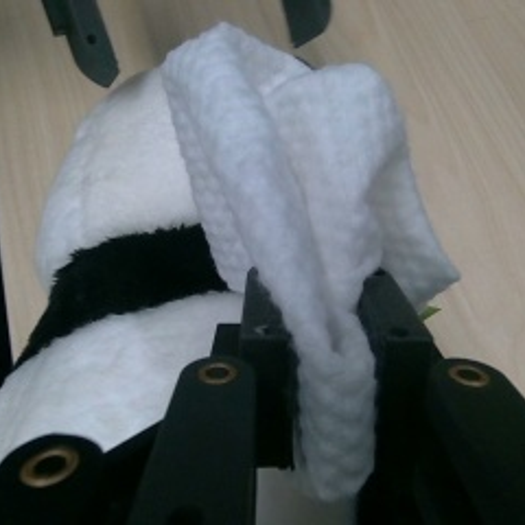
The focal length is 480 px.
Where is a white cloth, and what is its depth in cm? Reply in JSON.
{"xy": [292, 132], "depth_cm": 9.4}
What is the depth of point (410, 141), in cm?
28.3
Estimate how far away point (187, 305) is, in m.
0.12
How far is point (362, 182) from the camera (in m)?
0.09
